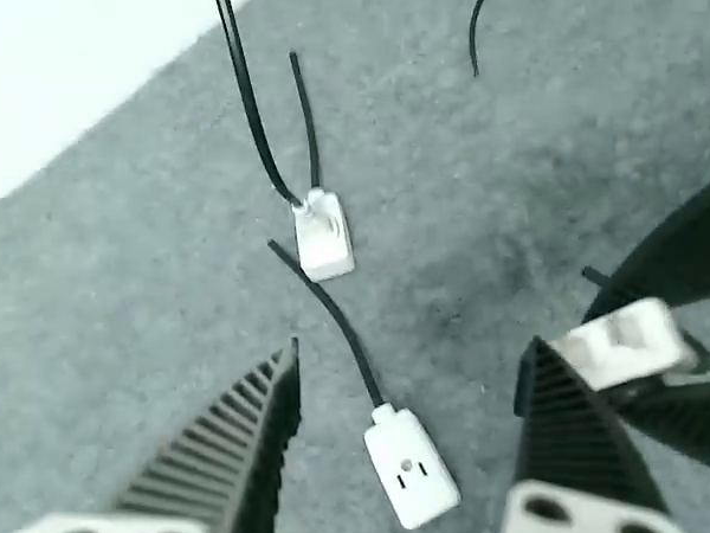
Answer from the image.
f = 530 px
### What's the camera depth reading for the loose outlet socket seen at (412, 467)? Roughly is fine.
25 cm

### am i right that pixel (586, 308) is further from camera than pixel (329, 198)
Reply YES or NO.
NO

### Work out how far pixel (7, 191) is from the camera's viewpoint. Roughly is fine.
44 cm

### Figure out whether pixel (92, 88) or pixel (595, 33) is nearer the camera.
pixel (595, 33)

